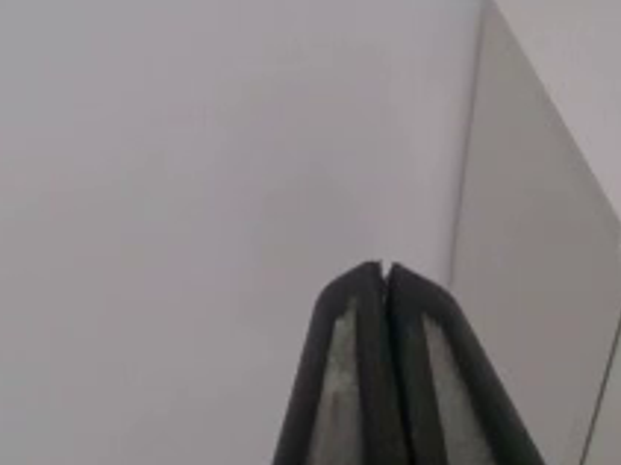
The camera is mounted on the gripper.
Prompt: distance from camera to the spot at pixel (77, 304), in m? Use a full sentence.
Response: The depth of the spot at pixel (77, 304) is 0.846 m.

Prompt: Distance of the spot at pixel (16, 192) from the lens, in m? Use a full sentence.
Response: Seen from the camera, the spot at pixel (16, 192) lies at a depth of 0.777 m.

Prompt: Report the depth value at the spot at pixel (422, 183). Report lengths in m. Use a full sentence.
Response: The distance from the camera to the spot at pixel (422, 183) is 0.803 m.

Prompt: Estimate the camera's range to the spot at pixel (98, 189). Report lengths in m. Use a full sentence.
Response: The spot at pixel (98, 189) sits 0.781 m from the camera.

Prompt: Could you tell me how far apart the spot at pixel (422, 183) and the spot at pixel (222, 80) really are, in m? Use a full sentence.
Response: The distance separating the spot at pixel (422, 183) and the spot at pixel (222, 80) is roughly 0.184 m.

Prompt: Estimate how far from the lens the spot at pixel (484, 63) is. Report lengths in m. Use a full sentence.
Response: The depth of the spot at pixel (484, 63) is 0.716 m.

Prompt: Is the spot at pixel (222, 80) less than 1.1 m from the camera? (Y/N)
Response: Y

